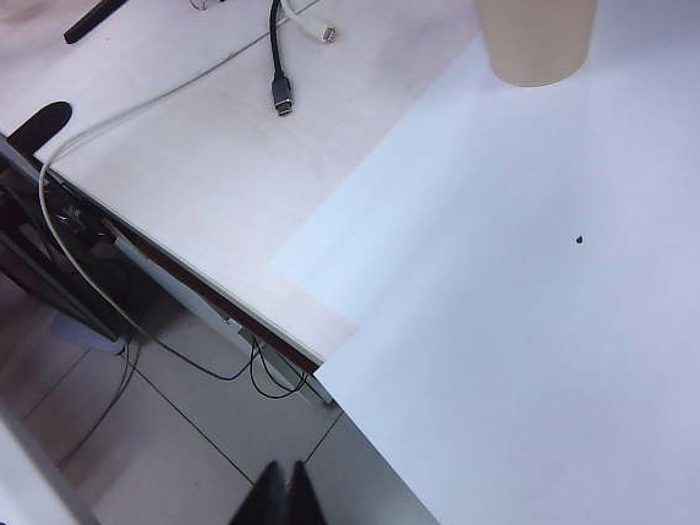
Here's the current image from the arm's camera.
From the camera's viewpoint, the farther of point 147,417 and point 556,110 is point 147,417.
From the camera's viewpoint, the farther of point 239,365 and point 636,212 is point 239,365.
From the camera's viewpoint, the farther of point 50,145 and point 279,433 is point 279,433.
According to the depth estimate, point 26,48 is 20 inches from the camera.
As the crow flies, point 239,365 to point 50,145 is 32 inches.
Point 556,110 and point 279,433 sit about 35 inches from each other.
